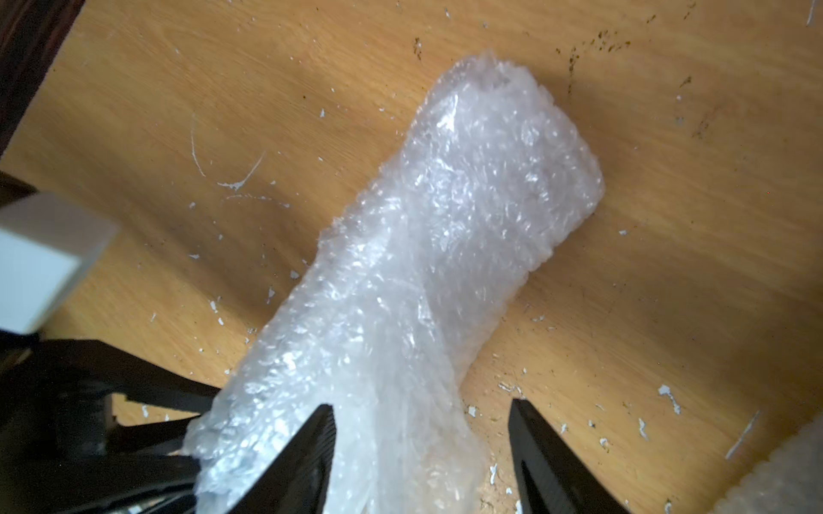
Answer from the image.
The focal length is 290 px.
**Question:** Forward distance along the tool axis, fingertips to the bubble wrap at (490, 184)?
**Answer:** Along the tool axis, the bubble wrap at (490, 184) sits beyond the tool tip by 8.4 centimeters.

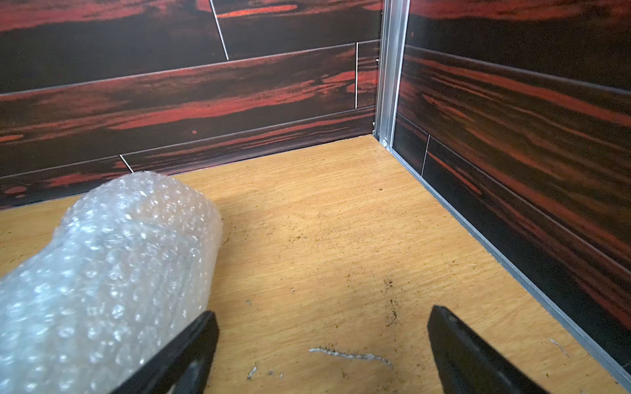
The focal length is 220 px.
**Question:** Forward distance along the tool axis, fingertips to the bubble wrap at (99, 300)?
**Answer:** Along the tool axis, the bubble wrap at (99, 300) sits beyond the tool tip by 1.7 centimeters.

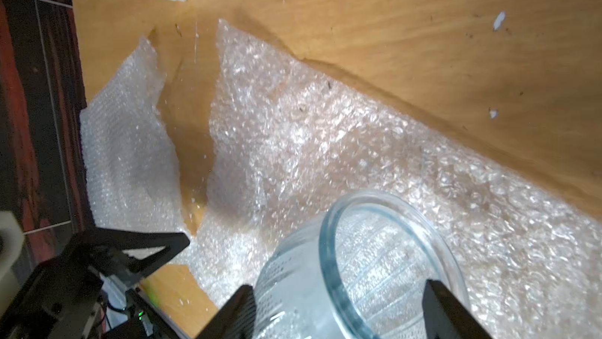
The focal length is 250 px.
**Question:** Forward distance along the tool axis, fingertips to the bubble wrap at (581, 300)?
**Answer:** Along the tool axis, the bubble wrap at (581, 300) sits beyond the tool tip by 2.1 centimeters.

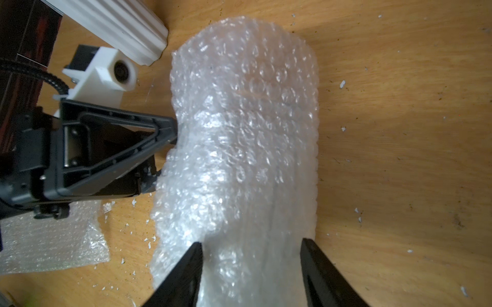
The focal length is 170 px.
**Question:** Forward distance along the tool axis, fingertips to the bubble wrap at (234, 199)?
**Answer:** Along the tool axis, the bubble wrap at (234, 199) sits beyond the tool tip by 1.5 centimeters.

